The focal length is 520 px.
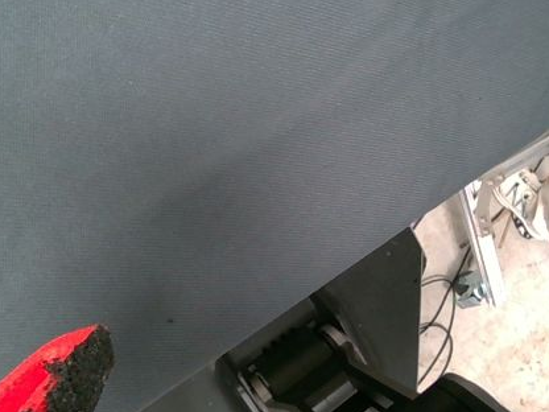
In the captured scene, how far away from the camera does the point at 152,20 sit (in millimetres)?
170

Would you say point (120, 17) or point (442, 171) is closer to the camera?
point (120, 17)

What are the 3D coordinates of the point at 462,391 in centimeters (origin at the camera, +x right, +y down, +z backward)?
(17.7, 17.5, -46.1)

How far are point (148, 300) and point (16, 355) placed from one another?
0.043 metres

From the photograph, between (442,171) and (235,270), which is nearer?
(235,270)

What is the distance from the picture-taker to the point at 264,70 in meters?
0.185

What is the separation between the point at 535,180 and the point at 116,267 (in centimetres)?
133.5

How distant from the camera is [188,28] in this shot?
0.570 feet

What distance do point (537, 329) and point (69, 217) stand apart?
158.0cm

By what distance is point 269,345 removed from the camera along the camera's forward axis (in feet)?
2.822

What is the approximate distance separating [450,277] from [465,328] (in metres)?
0.164

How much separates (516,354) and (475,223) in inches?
20.42

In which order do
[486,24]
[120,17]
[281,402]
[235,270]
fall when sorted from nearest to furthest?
[120,17]
[235,270]
[486,24]
[281,402]

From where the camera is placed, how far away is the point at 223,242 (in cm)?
18.8

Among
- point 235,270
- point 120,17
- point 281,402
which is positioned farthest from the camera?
point 281,402

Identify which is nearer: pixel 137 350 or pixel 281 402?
pixel 137 350

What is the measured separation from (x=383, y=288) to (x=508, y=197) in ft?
1.849

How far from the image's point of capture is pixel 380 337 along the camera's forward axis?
0.919 meters

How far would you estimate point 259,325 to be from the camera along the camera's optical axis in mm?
197

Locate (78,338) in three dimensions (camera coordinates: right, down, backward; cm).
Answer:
(-3.4, 2.3, -9.2)

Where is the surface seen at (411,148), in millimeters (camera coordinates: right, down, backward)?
(57, -24, -211)

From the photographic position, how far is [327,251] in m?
0.204

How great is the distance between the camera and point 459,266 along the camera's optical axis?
1.315m
